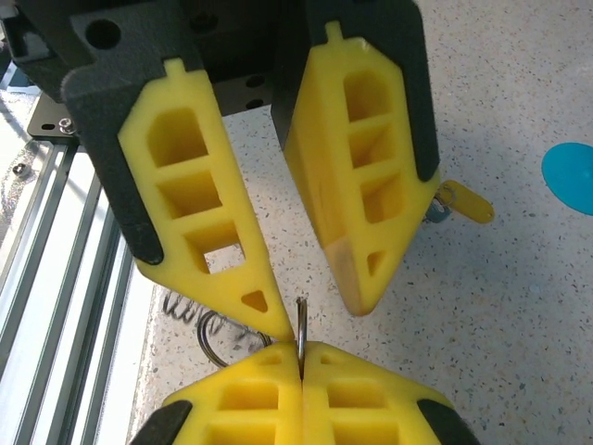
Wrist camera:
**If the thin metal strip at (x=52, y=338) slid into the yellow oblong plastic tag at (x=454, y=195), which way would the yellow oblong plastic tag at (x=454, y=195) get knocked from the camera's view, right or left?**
right

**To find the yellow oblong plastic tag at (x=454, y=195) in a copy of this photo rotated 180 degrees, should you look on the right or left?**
left

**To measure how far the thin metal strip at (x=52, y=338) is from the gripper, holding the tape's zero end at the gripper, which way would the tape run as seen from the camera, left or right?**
left

